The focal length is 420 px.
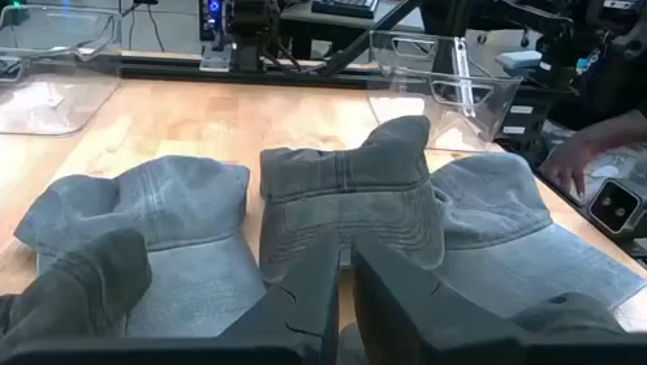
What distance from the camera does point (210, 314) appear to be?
9.92 inches

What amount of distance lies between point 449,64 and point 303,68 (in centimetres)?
26.7

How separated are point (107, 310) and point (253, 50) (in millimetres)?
595

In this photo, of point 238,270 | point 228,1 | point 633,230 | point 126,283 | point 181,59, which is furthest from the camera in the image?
point 181,59

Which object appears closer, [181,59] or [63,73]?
[63,73]

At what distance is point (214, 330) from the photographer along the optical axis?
245 mm

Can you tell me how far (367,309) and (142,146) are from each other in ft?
1.575

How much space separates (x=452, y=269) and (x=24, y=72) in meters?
0.481

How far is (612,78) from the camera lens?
29.98 inches

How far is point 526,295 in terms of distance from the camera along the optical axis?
0.325 m

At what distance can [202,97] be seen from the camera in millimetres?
663

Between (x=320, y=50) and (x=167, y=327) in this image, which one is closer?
(x=167, y=327)

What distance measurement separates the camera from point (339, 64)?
2.495 ft

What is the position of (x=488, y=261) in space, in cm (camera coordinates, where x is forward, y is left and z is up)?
(34.3, -13.0, -6.2)

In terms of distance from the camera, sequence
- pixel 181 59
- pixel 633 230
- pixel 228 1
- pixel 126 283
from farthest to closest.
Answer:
pixel 181 59
pixel 228 1
pixel 633 230
pixel 126 283

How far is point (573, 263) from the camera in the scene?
13.18 inches

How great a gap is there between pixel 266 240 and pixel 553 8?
0.745 metres

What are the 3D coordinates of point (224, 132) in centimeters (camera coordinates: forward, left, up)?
(56.1, 13.5, 6.8)

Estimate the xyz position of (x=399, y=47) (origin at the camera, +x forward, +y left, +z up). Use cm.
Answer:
(73.1, -12.9, 23.4)

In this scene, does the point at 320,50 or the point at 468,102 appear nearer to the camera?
the point at 468,102

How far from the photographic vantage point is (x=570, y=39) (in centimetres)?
75.4

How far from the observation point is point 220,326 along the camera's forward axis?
249 mm

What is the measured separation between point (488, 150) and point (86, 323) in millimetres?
542
